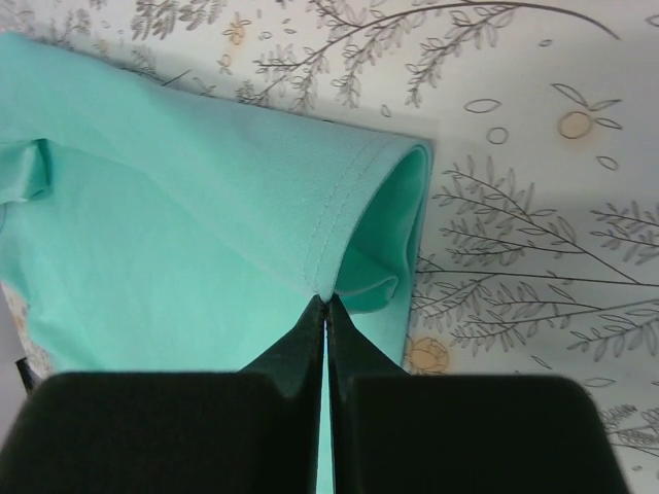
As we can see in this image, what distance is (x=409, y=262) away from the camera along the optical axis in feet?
0.549

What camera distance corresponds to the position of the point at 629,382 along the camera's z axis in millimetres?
131

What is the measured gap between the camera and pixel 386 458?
0.098 ft

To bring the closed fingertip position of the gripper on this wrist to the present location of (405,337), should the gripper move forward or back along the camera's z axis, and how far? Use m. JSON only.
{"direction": "forward", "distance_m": 0.032}

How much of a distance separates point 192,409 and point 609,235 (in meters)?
0.133

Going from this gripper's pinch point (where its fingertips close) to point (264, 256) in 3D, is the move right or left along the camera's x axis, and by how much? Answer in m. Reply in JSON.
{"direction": "left", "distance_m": 0.026}

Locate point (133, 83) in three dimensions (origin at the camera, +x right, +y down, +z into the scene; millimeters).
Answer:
(-105, -90, 214)

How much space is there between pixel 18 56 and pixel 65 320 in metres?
0.297

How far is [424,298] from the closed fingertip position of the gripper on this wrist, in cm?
4.6

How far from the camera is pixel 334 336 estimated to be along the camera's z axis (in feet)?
0.335

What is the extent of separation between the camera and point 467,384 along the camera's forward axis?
0.033 metres

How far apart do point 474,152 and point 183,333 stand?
0.249 metres

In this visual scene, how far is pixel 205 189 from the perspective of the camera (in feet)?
0.610

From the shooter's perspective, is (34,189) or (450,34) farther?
(34,189)

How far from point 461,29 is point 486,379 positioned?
131 millimetres

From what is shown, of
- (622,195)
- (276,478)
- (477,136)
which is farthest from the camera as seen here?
(477,136)

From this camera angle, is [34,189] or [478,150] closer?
[478,150]

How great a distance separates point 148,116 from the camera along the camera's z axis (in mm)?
205

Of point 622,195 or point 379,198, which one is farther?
point 379,198

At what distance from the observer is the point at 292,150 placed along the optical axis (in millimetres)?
159

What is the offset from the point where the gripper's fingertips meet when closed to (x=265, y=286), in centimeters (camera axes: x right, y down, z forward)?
(-3.5, 0.1, 8.2)

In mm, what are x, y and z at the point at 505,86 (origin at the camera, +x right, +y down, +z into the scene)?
(56, -52, 128)

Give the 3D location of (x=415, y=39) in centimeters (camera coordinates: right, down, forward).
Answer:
(3.0, -7.4, 14.1)

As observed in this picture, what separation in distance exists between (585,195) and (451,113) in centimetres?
5.1

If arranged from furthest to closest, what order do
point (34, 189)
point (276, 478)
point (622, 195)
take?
point (34, 189), point (622, 195), point (276, 478)

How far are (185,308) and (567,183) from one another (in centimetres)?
25.2

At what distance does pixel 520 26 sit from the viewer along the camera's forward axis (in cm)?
12.1
